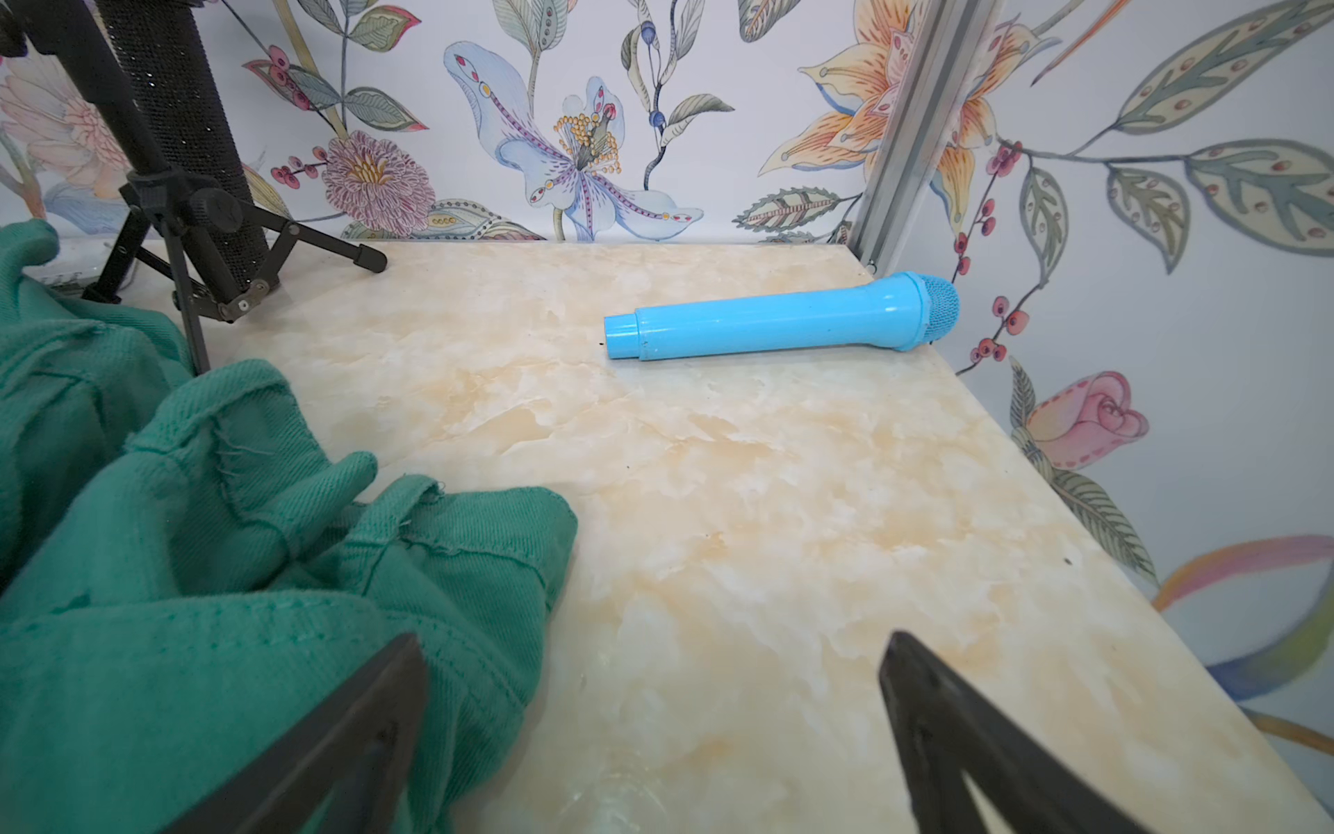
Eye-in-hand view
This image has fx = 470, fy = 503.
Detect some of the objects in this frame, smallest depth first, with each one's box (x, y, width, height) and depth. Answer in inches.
- green cloth: [0, 360, 577, 473], 3.4 in
- black tripod stand: [0, 0, 387, 373], 9.5 in
- blue microphone: [604, 272, 356, 89], 11.7 in

